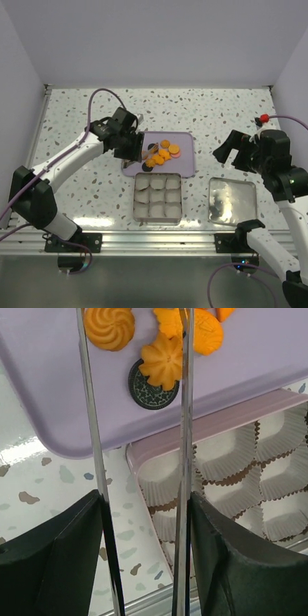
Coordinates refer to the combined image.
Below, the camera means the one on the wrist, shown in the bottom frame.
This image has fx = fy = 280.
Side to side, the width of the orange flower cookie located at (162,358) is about 3 cm.
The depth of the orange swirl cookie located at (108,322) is 21 cm.
